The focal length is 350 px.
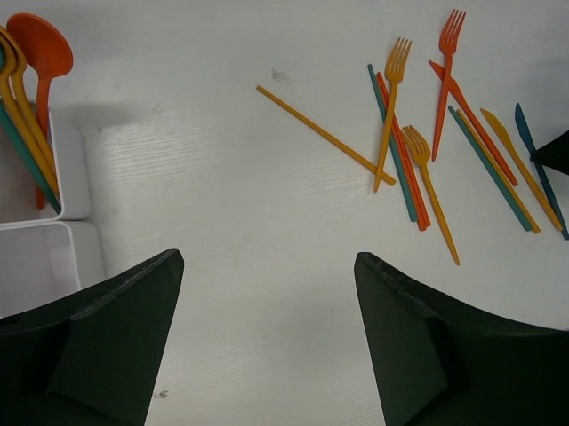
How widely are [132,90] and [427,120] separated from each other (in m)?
0.328

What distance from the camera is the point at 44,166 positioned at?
11.22 inches

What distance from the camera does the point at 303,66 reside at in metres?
0.380

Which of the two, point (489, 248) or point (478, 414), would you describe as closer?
point (478, 414)

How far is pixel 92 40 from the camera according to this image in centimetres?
34.0

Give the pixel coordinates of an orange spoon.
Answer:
(40, 49)

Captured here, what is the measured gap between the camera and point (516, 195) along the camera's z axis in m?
0.427

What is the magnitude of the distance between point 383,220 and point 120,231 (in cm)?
28.2

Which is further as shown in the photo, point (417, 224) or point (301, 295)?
point (417, 224)

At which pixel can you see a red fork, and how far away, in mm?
[444,80], 408 mm

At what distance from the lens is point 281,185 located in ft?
1.231

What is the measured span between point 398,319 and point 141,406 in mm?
84

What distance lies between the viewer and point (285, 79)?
0.377 m

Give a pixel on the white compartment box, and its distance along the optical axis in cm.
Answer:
[78, 177], 31.3 cm

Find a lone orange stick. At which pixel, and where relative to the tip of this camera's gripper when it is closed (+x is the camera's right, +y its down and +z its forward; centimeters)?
(324,133), offset (5.4, -11.0, 23.1)

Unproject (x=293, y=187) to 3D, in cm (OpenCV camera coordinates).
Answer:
(1.4, -3.3, 37.8)

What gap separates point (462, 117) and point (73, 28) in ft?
1.425

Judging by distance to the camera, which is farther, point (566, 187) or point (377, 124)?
point (566, 187)

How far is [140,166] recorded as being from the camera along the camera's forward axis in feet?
1.143

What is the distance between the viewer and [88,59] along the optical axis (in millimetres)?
339

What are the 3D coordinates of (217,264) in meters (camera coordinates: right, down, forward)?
(-0.066, 0.048, 0.362)
